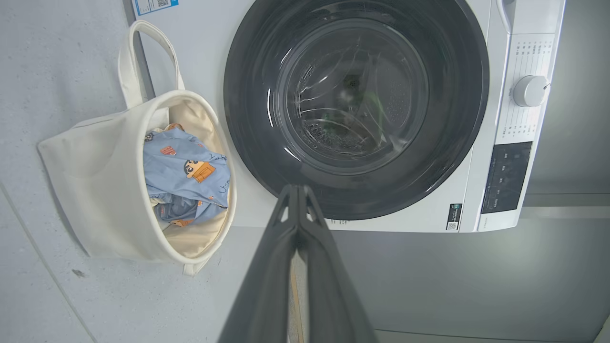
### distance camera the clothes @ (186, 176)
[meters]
0.391

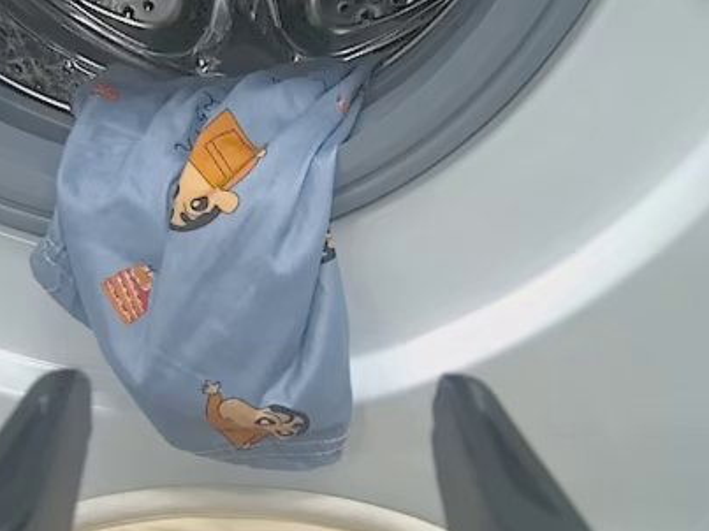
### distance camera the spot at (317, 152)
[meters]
0.322

